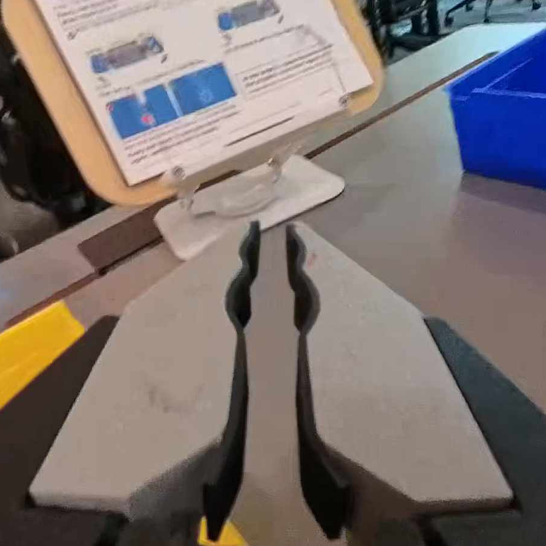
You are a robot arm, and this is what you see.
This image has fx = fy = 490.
What distance is the surface at (x=310, y=451) from the camera at in millimeters? No need to be exact. Digits only. 73
Please tell me the depth of the surface at (x=241, y=400) as seen from the camera. In millimeters, please. No need to be exact. Digits only. 78
How far does the surface at (x=342, y=154) lie from the point of view of this shot in millimeters? No need to be exact. Digits only. 685
Between the surface at (x=445, y=372) and the surface at (x=310, y=451), what's the distance in millimeters? No need to be exact. Digits only. 28
how far is the surface at (x=92, y=26) from the surface at (x=241, y=400) in real life
In millimeters, please. No need to be exact. Digits only. 476
At what distance from the camera does the surface at (x=347, y=192) appear in millimeters? No need to be exact. Digits only. 597
What's the distance to the surface at (x=92, y=26) from the camera position in millimeters? No need to be exact. Digits only. 450
